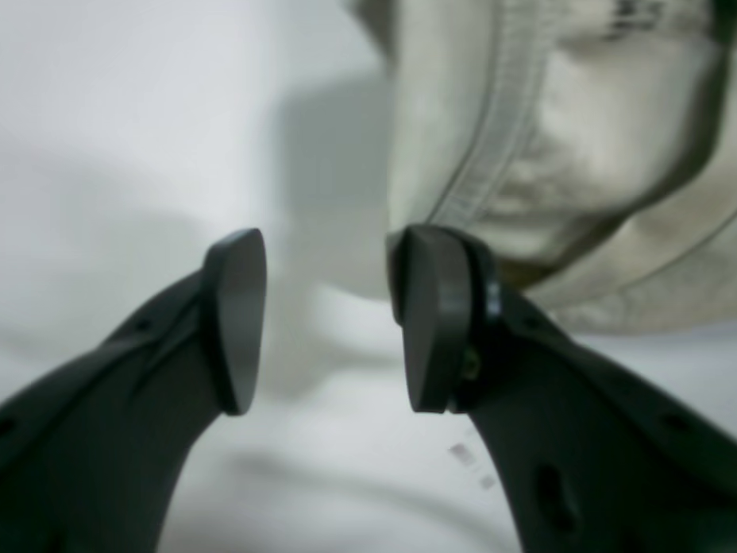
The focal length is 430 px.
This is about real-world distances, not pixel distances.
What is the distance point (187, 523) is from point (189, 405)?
215 millimetres

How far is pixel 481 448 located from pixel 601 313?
0.263 feet

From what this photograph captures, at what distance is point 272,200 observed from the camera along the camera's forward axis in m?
0.192

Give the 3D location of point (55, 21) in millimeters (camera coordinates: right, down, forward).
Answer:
(-155, -126, 204)

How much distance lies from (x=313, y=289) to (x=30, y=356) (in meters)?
0.196

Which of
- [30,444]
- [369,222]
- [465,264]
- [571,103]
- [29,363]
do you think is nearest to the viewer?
[30,444]

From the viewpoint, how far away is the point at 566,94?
131mm

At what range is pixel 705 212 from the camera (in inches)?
5.48

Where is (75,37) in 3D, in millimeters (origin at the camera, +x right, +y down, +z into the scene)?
(-144, -117, 203)

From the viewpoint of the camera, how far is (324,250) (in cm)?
19.1

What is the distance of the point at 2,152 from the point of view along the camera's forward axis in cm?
22.9

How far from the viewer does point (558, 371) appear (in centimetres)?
7.0

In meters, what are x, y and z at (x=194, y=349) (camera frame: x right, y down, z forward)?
(-0.035, 0.015, 0.084)

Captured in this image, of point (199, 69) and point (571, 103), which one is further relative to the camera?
point (199, 69)

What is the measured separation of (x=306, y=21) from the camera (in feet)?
0.567

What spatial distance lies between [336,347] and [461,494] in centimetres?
8.8

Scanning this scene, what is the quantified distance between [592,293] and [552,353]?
9.0 centimetres

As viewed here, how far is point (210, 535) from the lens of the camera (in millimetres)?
245

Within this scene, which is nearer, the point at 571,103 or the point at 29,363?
the point at 571,103

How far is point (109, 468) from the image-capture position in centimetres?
6.3

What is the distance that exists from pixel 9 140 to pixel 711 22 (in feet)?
1.030

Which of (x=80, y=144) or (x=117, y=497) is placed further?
(x=80, y=144)

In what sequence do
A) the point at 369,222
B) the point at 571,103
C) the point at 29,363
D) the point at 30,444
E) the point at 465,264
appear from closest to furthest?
1. the point at 30,444
2. the point at 465,264
3. the point at 571,103
4. the point at 369,222
5. the point at 29,363
